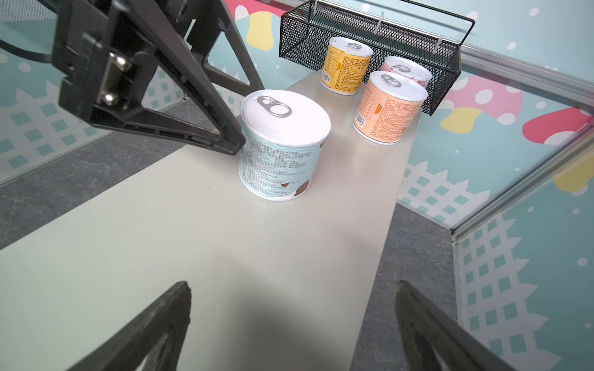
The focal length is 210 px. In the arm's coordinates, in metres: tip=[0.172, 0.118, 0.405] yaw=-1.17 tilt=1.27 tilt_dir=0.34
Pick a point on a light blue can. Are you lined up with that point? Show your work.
Light blue can: pixel (285, 122)
Going straight down, the gripper lands at: (275, 324)
Gap right in the image ≈ -0.006 m (measured in the arm's xy plane; from this camera angle, the point appears right of the landing spot)
Gap up in the image ≈ 0.114 m
Image right, in the arm's axes = (cos(yaw), sin(yaw)) = (cos(-1.17), sin(-1.17)) = (0.390, -0.921)
Image up, in the arm's axes = (-sin(yaw), cos(yaw)) = (0.921, 0.390)
Move = gap right * image right + gap up * image up = -0.006 * (0.390, -0.921) + 0.114 * (0.921, 0.390) = (0.103, 0.050) m
Target = tip + move = (0.172, 0.118) + (0.103, 0.050) = (0.275, 0.168) m
Distance to move = sqrt(0.103^2 + 0.050^2) = 0.114 m
Lined up (within 0.02 m)? 0.114 >= 0.02, so no
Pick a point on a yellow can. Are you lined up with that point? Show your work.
Yellow can: pixel (349, 54)
Going straight down, the gripper lands at: (275, 324)
Gap right in the image ≈ 0.092 m
Gap up in the image ≈ 0.320 m
Image right, in the arm's axes = (cos(yaw), sin(yaw)) = (cos(-1.17), sin(-1.17)) = (0.390, -0.921)
Image up, in the arm's axes = (-sin(yaw), cos(yaw)) = (0.921, 0.390)
Move = gap right * image right + gap up * image up = 0.092 * (0.390, -0.921) + 0.320 * (0.921, 0.390) = (0.331, 0.040) m
Target = tip + move = (0.172, 0.118) + (0.331, 0.040) = (0.503, 0.158) m
Distance to move = sqrt(0.331^2 + 0.040^2) = 0.333 m
Lined up (within 0.02 m)? 0.333 >= 0.02, so no
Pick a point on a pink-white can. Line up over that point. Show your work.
Pink-white can: pixel (397, 65)
Going straight down, the gripper lands at: (275, 324)
Gap right in the image ≈ 0.168 m
Gap up in the image ≈ 0.311 m
Image right, in the arm's axes = (cos(yaw), sin(yaw)) = (cos(-1.17), sin(-1.17)) = (0.390, -0.921)
Image up, in the arm's axes = (-sin(yaw), cos(yaw)) = (0.921, 0.390)
Move = gap right * image right + gap up * image up = 0.168 * (0.390, -0.921) + 0.311 * (0.921, 0.390) = (0.352, -0.033) m
Target = tip + move = (0.172, 0.118) + (0.352, -0.033) = (0.524, 0.085) m
Distance to move = sqrt(0.352^2 + (-0.033)^2) = 0.354 m
Lined up already (within 0.02 m)? 0.354 >= 0.02, so no
